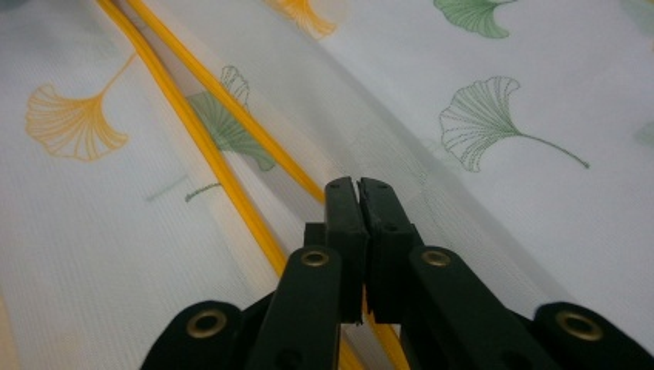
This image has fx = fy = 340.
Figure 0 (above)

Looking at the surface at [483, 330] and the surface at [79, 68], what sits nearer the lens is the surface at [483, 330].
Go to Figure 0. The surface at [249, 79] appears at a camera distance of 15.6 centimetres.
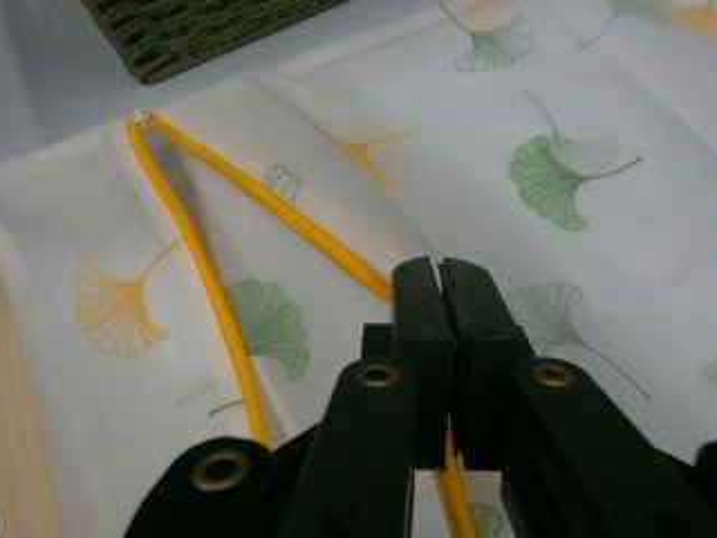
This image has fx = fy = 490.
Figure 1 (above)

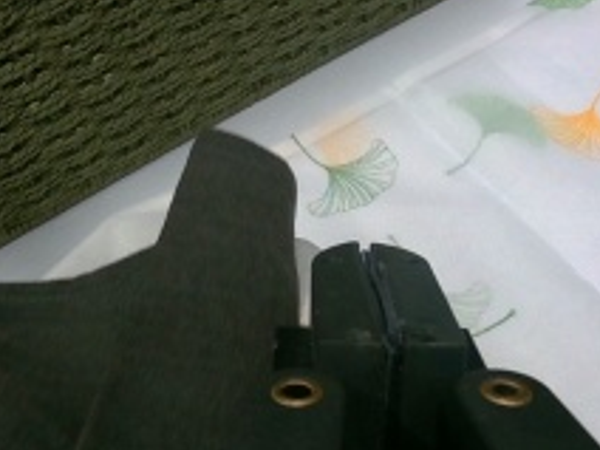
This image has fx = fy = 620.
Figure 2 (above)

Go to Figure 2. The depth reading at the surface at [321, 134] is 33.0 centimetres.
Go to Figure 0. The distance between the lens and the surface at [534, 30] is 17.7 centimetres.
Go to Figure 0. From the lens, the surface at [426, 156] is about 14.1 centimetres away.
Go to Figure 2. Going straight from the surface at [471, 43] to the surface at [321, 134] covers 10.4 centimetres.
